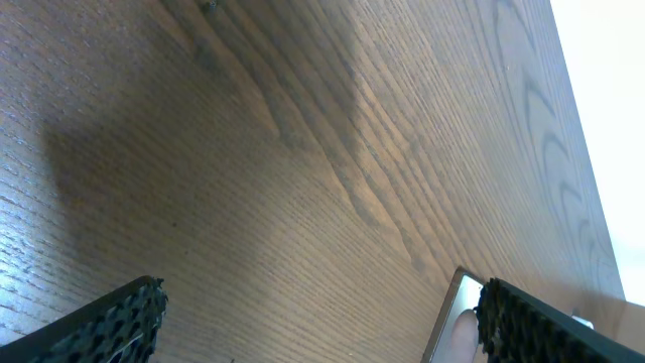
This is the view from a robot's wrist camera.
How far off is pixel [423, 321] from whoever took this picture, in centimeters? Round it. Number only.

29

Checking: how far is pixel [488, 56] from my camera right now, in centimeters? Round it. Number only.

31

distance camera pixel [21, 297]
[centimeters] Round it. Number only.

13

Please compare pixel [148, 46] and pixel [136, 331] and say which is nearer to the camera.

pixel [136, 331]

